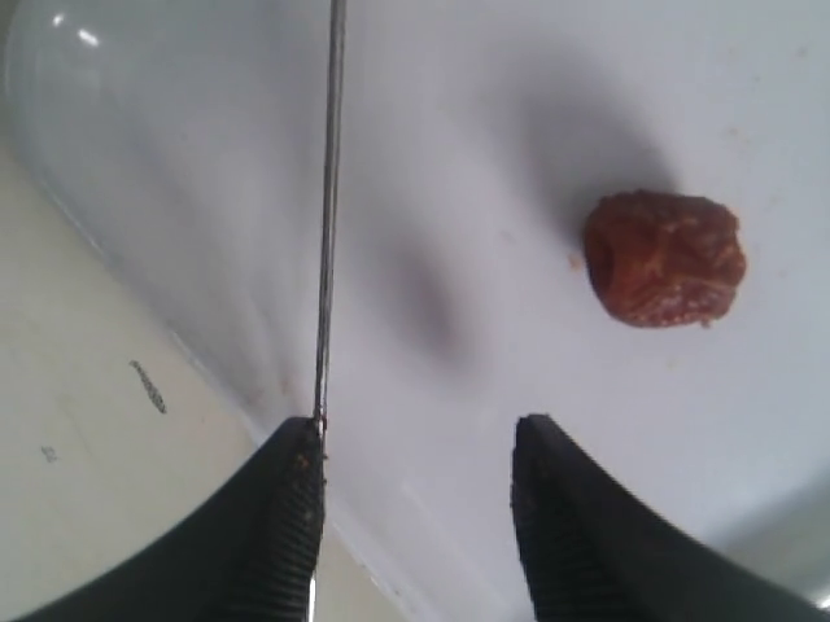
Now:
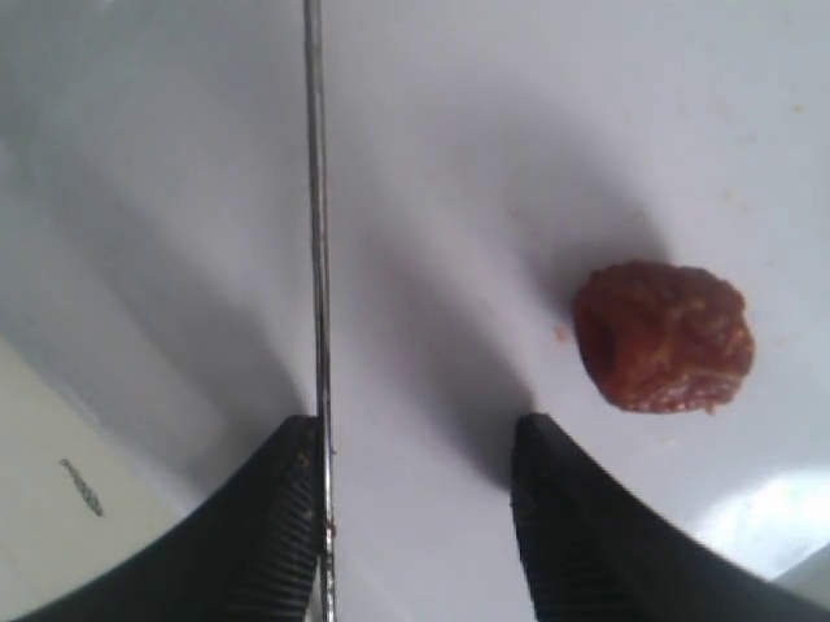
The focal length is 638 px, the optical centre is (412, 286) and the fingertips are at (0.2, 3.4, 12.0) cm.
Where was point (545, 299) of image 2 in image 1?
[559, 228]
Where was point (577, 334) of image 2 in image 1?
[586, 258]
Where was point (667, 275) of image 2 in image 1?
[667, 199]
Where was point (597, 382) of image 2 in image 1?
[601, 299]
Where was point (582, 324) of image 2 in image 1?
[591, 247]
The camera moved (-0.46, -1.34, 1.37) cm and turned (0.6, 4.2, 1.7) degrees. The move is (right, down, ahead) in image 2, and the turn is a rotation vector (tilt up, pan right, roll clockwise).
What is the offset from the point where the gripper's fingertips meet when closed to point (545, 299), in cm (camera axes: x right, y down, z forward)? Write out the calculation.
In image 1: (559, 228)
Lens distortion: small
Without the rotation = (559, 228) rotated by (-0.6, -4.2, -1.7) degrees = (509, 232)
Disparity in y = 232 - 299 = -67 px
Pixels from centre = 232 - 286 = -54 px
Depth = (focal length * move down - pixels from centre * move ahead) / disparity = (638 * (-1.34) - (-54) * 1.37) / (-67) = (-854.92 - (-73.98)) / (-67) = -780.94 / (-67) = 11.7 cm
Right of the camera = (x - centre x) * depth / focal length = (545 - 412) * 11.7 / 638 = 2.4 cm
Down from the camera = (y - centre y) * depth / focal length = (299 - 286) * 11.7 / 638 = 0.2 cm
From the fingertips = (right, down, depth) - fingertips = (2.4, 0.2, 11.7) - (0.2, 3.4, 12.0) = (2.2, -3.2, -0.3) cm
Is that point where the fingertips would close? no
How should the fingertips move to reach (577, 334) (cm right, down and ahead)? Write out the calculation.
In image 1: (586, 258)
Lens distortion: small
Without the rotation = (586, 258) rotated by (-0.6, -4.2, -1.7) degrees = (536, 261)
Disparity in y = 261 - 334 = -73 px
Pixels from centre = 261 - 286 = -25 px
Depth = (focal length * move down - pixels from centre * move ahead) / disparity = (638 * (-1.34) - (-25) * 1.37) / (-73) = (-854.92 - (-34.25)) / (-73) = -820.67 / (-73) = 11.2 cm
Right of the camera = (x - centre x) * depth / focal length = (577 - 412) * 11.2 / 638 = 2.9 cm
Down from the camera = (y - centre y) * depth / focal length = (334 - 286) * 11.2 / 638 = 0.8 cm
From the fingertips = (right, down, depth) - fingertips = (2.9, 0.8, 11.2) - (0.2, 3.4, 12.0) = (2.7, -2.6, -0.8) cm
Is that point where the fingertips would close? no
